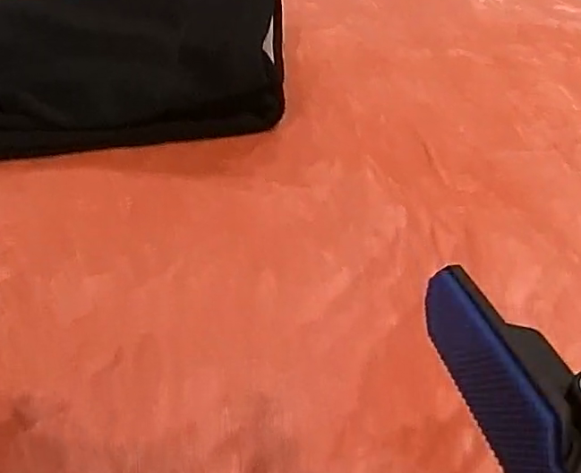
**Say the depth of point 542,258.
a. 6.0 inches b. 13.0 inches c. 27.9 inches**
b. 13.0 inches

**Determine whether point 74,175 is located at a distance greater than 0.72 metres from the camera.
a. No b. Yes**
a. No

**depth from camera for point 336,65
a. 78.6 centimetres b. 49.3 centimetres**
b. 49.3 centimetres

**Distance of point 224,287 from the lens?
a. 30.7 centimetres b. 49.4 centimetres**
a. 30.7 centimetres

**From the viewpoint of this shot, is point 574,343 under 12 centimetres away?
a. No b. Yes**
a. No

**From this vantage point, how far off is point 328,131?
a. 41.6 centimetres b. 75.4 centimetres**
a. 41.6 centimetres

